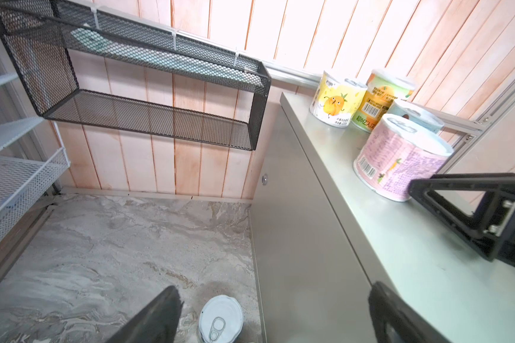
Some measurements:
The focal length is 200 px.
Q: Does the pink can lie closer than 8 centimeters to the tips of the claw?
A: no
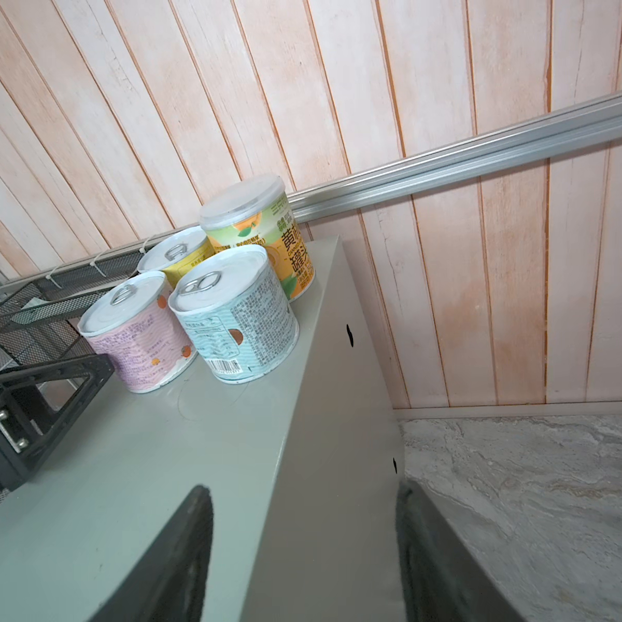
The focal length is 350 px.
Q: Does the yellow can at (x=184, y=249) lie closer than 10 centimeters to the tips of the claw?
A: no
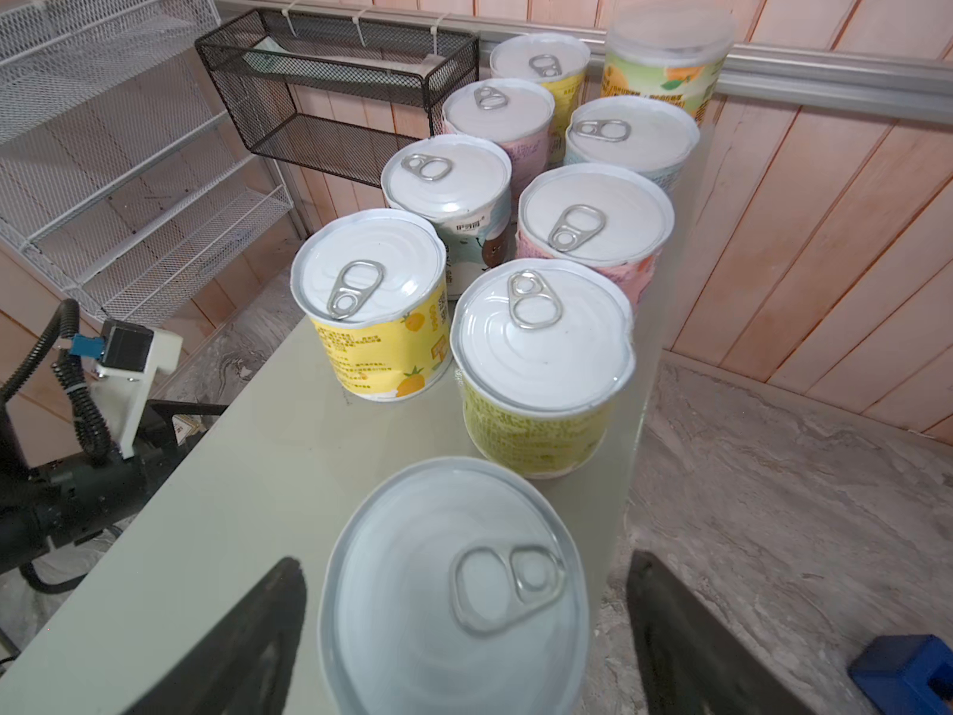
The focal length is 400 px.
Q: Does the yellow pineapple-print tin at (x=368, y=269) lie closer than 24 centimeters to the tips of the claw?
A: yes
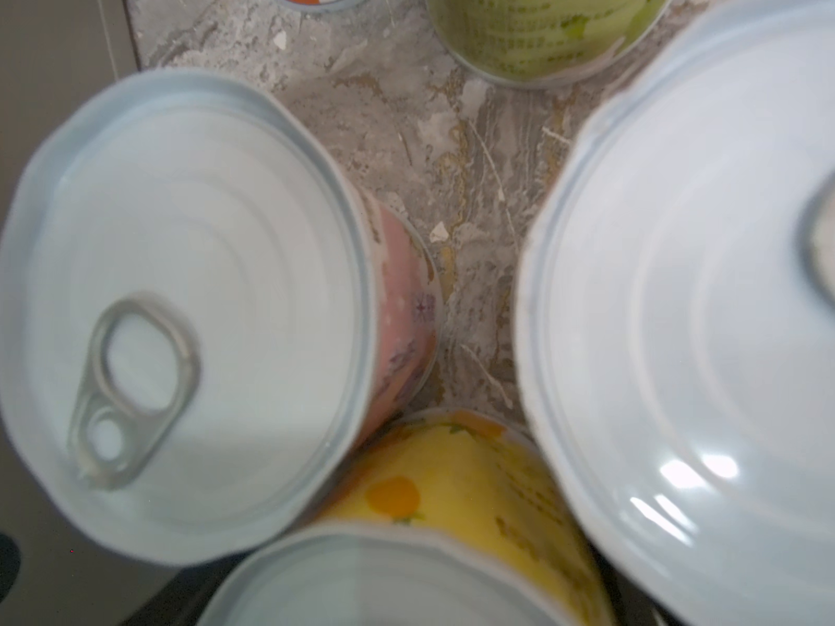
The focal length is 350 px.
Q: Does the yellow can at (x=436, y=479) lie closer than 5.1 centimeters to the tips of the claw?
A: yes
